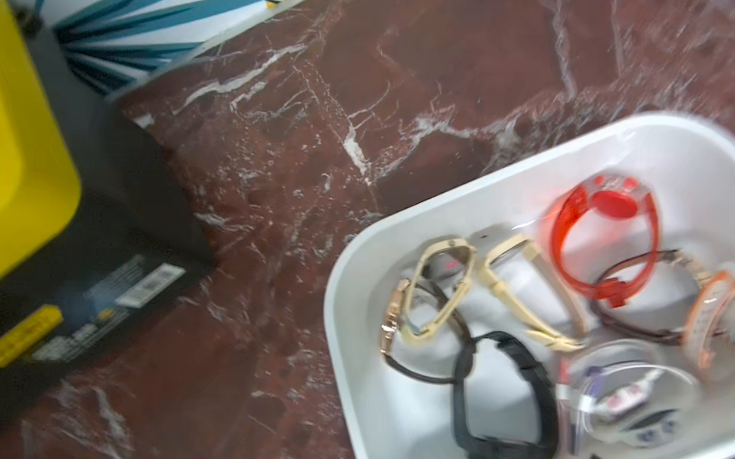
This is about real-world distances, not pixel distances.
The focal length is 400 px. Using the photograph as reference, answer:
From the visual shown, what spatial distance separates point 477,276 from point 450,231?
0.033 metres

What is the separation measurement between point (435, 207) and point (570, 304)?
0.353 ft

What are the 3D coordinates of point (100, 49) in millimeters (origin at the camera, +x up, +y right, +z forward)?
(152, -238, 414)

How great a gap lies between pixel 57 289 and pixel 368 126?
0.734 ft

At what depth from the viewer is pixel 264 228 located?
0.334 meters

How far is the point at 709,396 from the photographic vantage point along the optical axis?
187mm

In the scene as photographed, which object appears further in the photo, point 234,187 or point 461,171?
point 234,187

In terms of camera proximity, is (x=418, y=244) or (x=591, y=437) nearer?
(x=591, y=437)

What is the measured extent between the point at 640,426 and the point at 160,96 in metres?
0.449

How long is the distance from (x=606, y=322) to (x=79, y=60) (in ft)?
1.604

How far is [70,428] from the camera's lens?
1.085ft

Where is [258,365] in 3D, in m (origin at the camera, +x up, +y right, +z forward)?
(-0.094, -0.077, 0.301)

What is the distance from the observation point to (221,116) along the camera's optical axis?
0.381 m

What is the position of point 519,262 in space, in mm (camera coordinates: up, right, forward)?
(-21, 107, 262)

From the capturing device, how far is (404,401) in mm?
256

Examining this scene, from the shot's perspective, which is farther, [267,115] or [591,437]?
[267,115]

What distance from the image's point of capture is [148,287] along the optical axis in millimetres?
299

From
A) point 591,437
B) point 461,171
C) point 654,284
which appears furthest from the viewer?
point 461,171

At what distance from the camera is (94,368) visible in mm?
341

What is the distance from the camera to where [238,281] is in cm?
32.7

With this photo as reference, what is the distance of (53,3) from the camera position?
37.5 cm

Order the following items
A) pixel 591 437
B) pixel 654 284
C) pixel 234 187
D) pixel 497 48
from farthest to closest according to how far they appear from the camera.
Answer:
pixel 234 187 > pixel 497 48 > pixel 654 284 > pixel 591 437

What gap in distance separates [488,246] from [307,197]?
0.490ft
